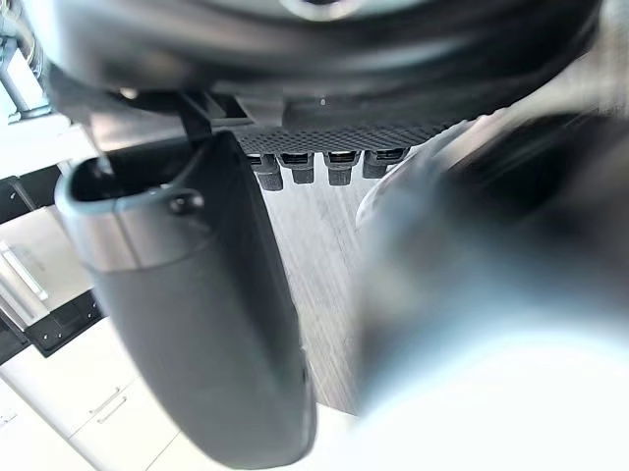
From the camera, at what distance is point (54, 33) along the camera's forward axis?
0.042 meters

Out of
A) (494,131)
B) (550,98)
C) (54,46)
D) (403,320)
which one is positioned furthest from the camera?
(550,98)

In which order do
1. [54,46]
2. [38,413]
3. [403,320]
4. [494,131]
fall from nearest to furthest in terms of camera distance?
[54,46], [403,320], [494,131], [38,413]

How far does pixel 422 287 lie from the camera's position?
0.218 feet

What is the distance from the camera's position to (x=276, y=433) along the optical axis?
7.3 centimetres

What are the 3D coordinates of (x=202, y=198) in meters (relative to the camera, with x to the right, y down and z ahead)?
(-0.019, -0.006, 0.048)

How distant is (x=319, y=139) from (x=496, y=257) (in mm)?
52

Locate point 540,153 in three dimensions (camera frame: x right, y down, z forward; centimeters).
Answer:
(5.6, -2.2, 7.7)

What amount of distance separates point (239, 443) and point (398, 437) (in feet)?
0.121

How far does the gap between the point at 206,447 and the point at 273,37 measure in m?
0.084

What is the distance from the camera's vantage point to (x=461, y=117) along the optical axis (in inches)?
2.38

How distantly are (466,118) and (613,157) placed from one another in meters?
0.041

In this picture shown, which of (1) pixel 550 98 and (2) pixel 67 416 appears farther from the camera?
(2) pixel 67 416

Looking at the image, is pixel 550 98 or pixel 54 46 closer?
pixel 54 46

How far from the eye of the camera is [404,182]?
0.095m

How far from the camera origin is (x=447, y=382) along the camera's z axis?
0.186 ft

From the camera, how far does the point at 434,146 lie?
0.097 m

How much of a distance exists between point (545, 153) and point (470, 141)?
0.79 inches

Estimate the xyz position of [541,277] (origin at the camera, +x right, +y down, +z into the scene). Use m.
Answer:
(0.044, 0.008, 0.060)

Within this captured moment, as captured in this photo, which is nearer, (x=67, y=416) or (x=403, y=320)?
(x=403, y=320)

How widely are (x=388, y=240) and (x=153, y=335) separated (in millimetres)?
59

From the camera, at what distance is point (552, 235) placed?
6.9 cm

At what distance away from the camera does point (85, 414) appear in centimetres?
120.3
